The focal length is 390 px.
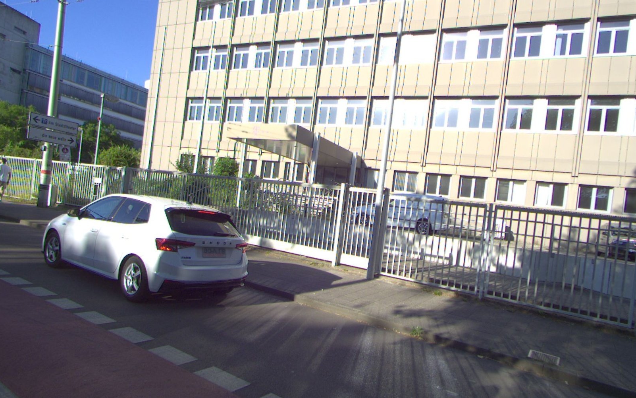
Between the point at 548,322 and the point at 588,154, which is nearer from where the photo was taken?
the point at 548,322

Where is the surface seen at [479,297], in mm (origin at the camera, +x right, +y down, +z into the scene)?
(3293, 1924, 7754)

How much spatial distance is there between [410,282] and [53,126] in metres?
16.1

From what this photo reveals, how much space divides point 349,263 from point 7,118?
221 ft

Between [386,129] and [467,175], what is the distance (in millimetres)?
19431

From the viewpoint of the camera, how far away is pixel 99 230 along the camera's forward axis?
613 cm

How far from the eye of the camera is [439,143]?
2739 cm

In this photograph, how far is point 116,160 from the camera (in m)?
23.4

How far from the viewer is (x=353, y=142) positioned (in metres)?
30.4

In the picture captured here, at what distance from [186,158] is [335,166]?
11.9m

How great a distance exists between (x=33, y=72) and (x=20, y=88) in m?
5.38

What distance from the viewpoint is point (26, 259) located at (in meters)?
7.50

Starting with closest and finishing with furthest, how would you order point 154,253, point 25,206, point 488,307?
point 154,253, point 488,307, point 25,206

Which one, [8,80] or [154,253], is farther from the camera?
[8,80]

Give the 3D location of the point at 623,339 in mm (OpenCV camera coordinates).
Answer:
(4986, 2194, 6069)

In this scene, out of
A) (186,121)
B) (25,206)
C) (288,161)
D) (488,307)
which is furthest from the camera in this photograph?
(186,121)

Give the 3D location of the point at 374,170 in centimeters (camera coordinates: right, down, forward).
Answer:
(430, -205, 2965)

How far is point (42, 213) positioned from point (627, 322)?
1833cm

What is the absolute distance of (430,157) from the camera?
90.1 feet

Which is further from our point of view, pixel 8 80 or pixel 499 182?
pixel 8 80

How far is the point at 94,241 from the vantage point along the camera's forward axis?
6.10 metres

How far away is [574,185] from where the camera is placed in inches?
921

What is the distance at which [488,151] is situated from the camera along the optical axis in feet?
84.8
